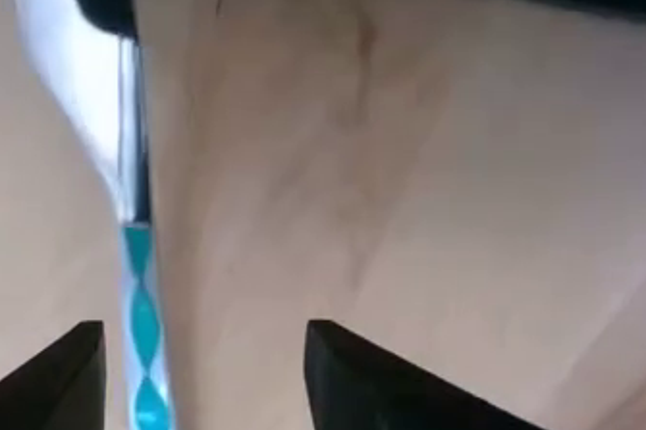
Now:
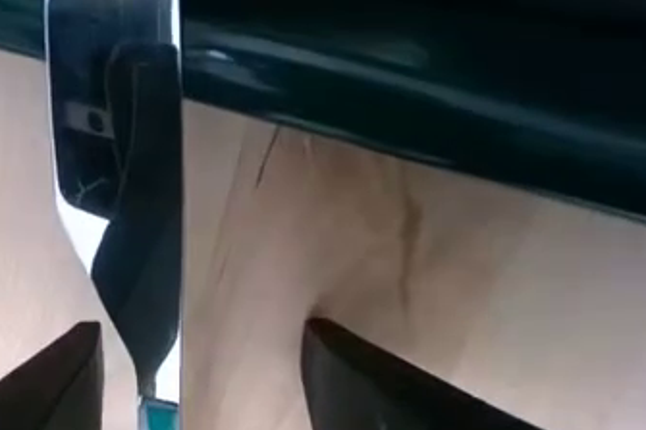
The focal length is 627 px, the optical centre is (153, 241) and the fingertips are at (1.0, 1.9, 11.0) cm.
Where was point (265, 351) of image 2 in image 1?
[236, 182]
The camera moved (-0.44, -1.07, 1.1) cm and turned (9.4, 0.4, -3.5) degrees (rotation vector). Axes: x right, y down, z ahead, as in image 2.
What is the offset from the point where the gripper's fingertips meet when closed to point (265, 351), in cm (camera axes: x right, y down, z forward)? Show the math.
Match in image 1: (236, 182)
Lens distortion: small
Without the rotation = (236, 182) rotated by (-9.4, -0.4, 3.5) degrees = (232, 290)
Shift in y = 290 - 351 = -61 px
Pixels from centre = 290 - 241 = 49 px
Depth = (focal length × move down - pixels from centre × move ahead) / shift = (627 × (-1.07) - 49 × 1.1) / (-61) = (-670.89 - 53.9) / (-61) = -724.79 / (-61) = 11.9 cm
Right of the camera = (x - centre x) × depth / focal length = (265 - 153) × 11.9 / 627 = 2.1 cm
Down from the camera = (y - centre y) × depth / focal length = (351 - 241) × 11.9 / 627 = 2.1 cm
Offset = (right, down, depth) - fingertips = (2.1, 2.1, 11.9) - (1.0, 1.9, 11.0) = (1.1, 0.2, 0.9) cm
Between the fingers? maybe
